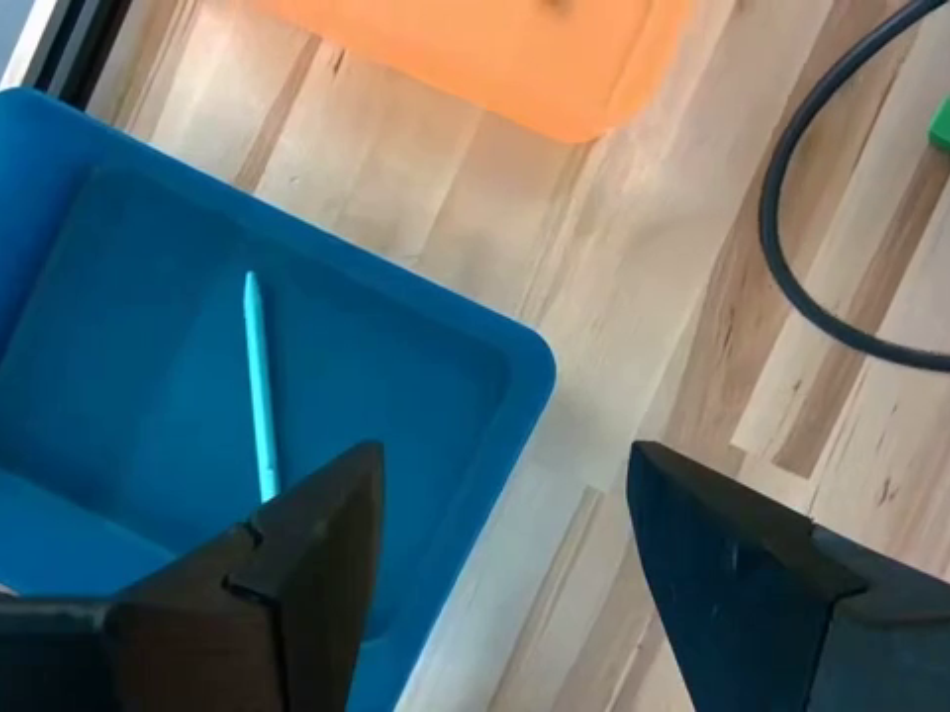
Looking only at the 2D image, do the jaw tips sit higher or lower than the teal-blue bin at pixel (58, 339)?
lower

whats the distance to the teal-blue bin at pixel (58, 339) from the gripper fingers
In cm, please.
30.0cm

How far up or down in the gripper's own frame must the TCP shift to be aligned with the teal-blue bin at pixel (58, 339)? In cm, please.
down by 4.3cm

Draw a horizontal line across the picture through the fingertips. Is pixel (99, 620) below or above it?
below

